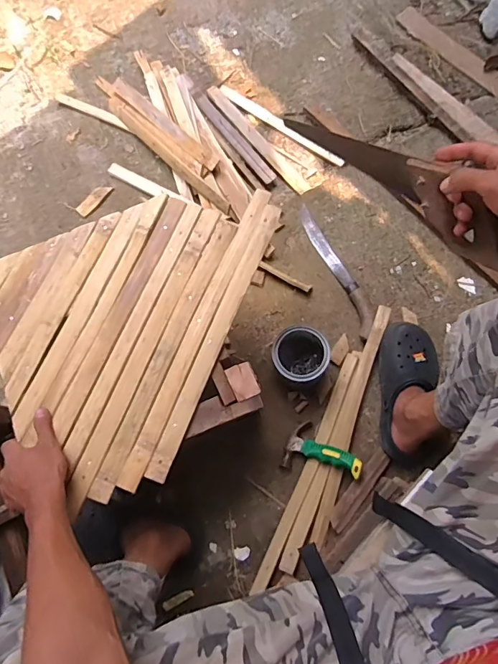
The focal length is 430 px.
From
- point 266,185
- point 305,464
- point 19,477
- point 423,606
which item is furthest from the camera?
point 266,185

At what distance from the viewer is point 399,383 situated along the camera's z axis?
83.2cm

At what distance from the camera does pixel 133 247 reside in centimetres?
68.9

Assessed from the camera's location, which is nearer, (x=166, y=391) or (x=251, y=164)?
(x=166, y=391)

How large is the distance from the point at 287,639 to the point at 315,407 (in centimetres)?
49.3

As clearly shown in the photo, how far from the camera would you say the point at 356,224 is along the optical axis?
3.333 ft

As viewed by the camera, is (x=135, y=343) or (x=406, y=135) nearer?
(x=135, y=343)

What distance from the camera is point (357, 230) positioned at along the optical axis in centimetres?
101.2

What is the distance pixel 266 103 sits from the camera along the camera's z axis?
3.709ft

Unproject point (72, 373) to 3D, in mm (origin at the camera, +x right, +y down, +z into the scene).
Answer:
(-260, 61, 637)

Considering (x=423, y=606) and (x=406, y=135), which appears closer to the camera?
(x=423, y=606)

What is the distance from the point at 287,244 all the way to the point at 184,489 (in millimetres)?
582

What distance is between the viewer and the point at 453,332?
0.713 metres

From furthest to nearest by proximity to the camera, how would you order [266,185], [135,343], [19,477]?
[266,185] > [135,343] > [19,477]

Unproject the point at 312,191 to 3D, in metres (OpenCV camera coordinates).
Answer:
(0.155, -0.342, 1.051)

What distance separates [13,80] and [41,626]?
4.334 ft

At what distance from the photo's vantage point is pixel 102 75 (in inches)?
45.57

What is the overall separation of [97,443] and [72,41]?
115.0 cm

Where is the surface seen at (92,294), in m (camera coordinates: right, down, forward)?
(-0.243, -0.059, 0.672)

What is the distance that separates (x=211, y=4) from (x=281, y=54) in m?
0.263

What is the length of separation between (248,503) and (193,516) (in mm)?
112

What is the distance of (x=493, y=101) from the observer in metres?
1.092

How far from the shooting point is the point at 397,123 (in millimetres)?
1085
